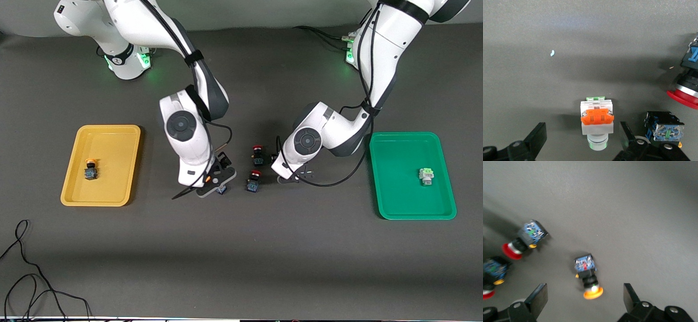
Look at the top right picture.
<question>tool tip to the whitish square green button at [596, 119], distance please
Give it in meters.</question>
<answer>It's 0.03 m.</answer>
